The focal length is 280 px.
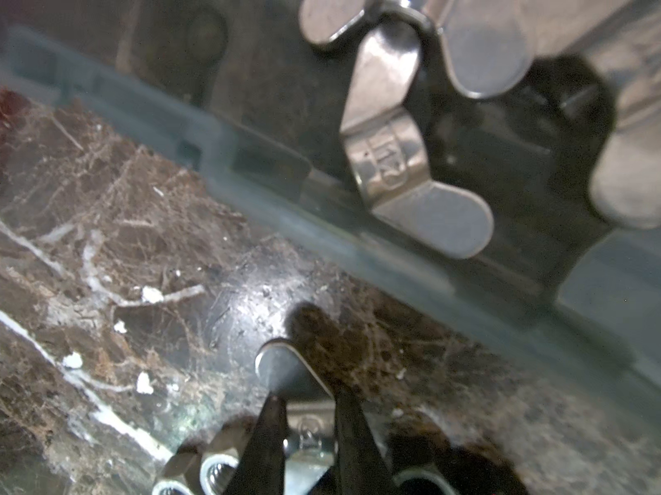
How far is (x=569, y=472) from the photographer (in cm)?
9.0

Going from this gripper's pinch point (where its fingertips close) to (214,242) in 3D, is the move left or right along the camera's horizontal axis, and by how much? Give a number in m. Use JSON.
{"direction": "left", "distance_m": 0.034}

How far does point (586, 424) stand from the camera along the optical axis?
0.285 ft

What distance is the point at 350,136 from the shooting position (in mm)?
66

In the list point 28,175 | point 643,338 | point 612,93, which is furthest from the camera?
point 28,175

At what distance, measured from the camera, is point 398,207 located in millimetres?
68

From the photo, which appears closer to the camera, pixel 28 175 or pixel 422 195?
pixel 422 195

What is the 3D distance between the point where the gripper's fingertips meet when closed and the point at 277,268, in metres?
0.04

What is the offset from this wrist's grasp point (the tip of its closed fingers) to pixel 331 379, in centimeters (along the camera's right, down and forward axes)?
(0.7, -0.6, 0.4)

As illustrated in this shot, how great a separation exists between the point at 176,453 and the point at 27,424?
9.1 cm

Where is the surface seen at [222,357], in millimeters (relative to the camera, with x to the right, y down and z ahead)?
(-42, 40, 106)

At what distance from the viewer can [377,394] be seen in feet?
0.32

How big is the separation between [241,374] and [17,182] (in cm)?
12.0

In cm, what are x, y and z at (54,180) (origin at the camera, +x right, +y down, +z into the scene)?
(-11.1, -2.5, 10.5)

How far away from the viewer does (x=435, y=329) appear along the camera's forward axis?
9.0 cm

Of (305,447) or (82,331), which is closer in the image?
(305,447)

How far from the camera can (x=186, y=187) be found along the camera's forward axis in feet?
0.31

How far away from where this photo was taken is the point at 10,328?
125 mm

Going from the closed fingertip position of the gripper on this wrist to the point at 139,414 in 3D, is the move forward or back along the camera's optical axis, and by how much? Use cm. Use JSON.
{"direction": "forward", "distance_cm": 2.5}

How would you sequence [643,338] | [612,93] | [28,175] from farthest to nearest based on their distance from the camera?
[28,175] → [643,338] → [612,93]

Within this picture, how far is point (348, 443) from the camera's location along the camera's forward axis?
0.229ft

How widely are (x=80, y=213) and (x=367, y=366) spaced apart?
12.4 centimetres

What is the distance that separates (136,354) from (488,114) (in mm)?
149

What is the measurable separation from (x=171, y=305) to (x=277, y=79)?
0.280ft

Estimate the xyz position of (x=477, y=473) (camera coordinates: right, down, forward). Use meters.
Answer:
(0.047, 0.068, 0.093)

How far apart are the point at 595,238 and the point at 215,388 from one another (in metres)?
0.13
